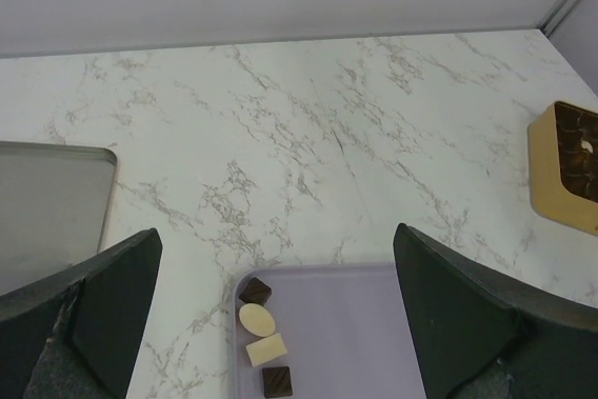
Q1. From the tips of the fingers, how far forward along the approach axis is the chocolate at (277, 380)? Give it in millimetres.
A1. 25

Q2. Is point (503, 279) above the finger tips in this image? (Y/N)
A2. N

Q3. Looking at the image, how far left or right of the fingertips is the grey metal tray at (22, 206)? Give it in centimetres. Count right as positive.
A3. -28.5

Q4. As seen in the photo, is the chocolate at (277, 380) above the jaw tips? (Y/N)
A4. N

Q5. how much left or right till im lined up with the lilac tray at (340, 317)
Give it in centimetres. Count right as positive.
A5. 6.7

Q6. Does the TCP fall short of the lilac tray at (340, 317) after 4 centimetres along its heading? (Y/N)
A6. Y

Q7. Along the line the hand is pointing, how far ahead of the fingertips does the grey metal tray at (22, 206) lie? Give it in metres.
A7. 0.193

